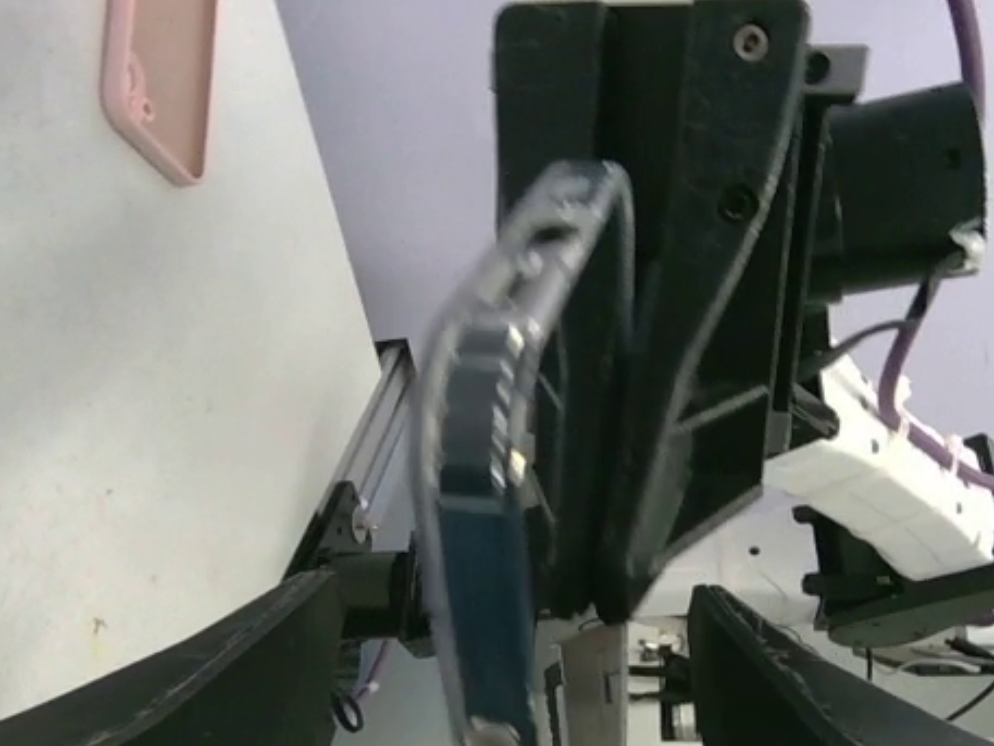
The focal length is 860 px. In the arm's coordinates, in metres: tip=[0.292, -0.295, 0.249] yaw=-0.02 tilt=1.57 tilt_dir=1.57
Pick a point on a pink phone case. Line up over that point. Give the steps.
Pink phone case: at (159, 40)
Where the gripper would land: (510, 595)
Error right in the picture: about 0.020 m (measured parallel to the ground, though from here the point appears left of the landing spot)
Error up in the picture: about 0.381 m
Picture right, in the arm's axes = (cos(yaw), sin(yaw)) = (cos(-0.02), sin(-0.02)) = (1.000, -0.020)
Picture up, in the arm's axes = (-sin(yaw), cos(yaw)) = (0.020, 1.000)
Move = error right * picture right + error up * picture up = 0.020 * (1.000, -0.020) + 0.381 * (0.020, 1.000) = (0.028, 0.381) m
Target = tip + move = (0.292, -0.295) + (0.028, 0.381) = (0.320, 0.086) m
Length of the move = sqrt(0.028^2 + 0.381^2) = 0.382 m
Lined up already (within 0.02 m)? 0.382 >= 0.02, so no
